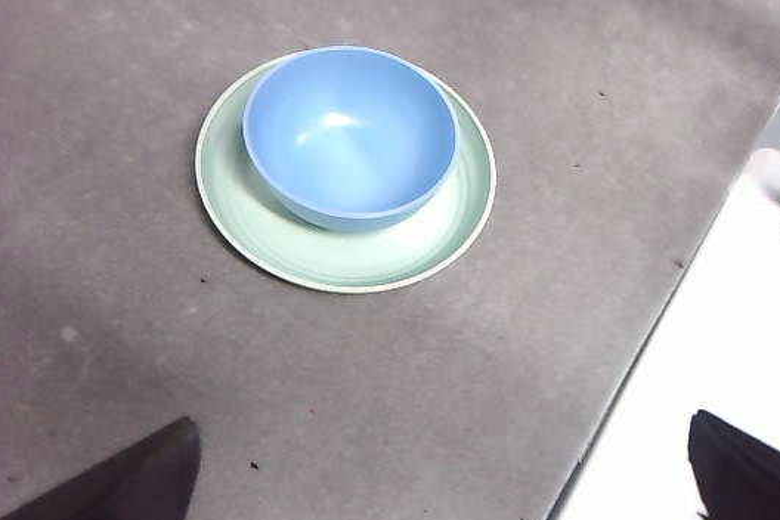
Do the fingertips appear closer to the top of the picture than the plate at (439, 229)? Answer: Nope
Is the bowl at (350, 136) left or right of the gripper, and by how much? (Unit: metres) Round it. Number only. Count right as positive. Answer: -0.07
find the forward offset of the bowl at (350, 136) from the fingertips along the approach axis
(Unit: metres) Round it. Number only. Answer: 0.39
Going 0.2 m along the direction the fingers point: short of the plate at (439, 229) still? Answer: Yep
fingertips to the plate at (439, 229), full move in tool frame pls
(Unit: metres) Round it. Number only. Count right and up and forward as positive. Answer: (-0.01, -0.07, 0.34)
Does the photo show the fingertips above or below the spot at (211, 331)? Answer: Below
